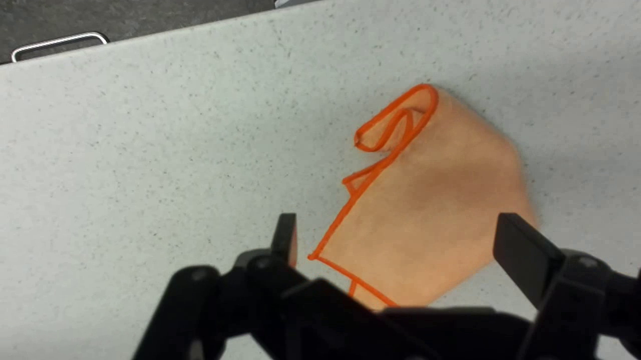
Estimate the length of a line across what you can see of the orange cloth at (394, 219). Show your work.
True size: about 18.5 cm
Edges: (336, 269), (498, 132)
Size in pixels = sqrt((498 - 336)^2 + (269 - 132)^2) = 212 px
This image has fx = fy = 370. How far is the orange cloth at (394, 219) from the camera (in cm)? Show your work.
Distance = focal length * true size / size in pixels = 370 * 18.5 / 212 = 32.3 cm
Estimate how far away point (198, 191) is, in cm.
32.0
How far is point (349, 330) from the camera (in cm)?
8.1
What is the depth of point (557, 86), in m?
0.281
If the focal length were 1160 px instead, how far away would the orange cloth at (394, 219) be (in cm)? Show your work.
Distance = focal length * true size / size in pixels = 1160 * 18.5 / 212 = 101.2 cm
